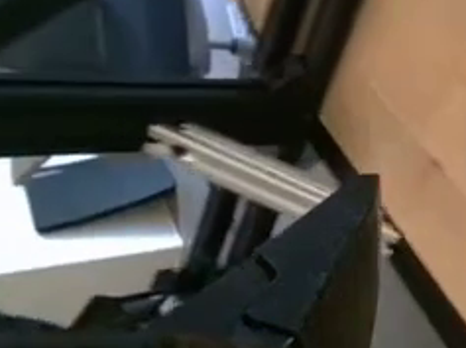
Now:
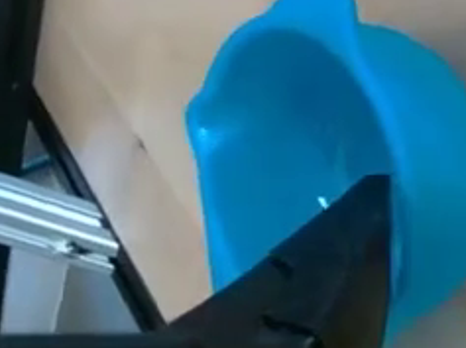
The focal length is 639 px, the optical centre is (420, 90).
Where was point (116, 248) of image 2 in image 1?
[398, 238]
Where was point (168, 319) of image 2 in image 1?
[444, 289]
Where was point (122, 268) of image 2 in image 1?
[402, 254]
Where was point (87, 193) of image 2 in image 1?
hidden
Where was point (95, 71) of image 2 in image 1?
[391, 110]
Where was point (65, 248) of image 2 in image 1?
hidden
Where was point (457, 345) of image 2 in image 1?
out of view
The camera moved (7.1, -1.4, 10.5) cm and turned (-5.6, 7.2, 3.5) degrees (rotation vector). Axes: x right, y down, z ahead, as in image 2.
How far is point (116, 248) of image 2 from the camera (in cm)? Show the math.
In image 1: (398, 238)
Lens distortion: small
Without the rotation = (398, 238) rotated by (5.6, -7.2, -3.5) degrees = (325, 178)
Parallax in x = 325 - 116 = 209 px
Pixels from centre = 325 - 420 = -95 px
Depth = (focal length * move right - pixels from centre * move ahead) / parallax = (639 * 7.1 - (-95) * 10.5) / 209 = (4536.9 - (-997.5)) / 209 = 5534.4 / 209 = 26.5 cm
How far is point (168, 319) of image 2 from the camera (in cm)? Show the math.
In image 1: (444, 289)
Lens distortion: small
Without the rotation = (444, 289) rotated by (5.6, -7.2, -3.5) degrees = (374, 223)
Parallax in x = 374 - 168 = 206 px
Pixels from centre = 374 - 420 = -46 px
Depth = (focal length * move right - pixels from centre * move ahead) / parallax = (639 * 7.1 - (-46) * 10.5) / 206 = (4536.9 - (-483)) / 206 = 5019.9 / 206 = 24.4 cm
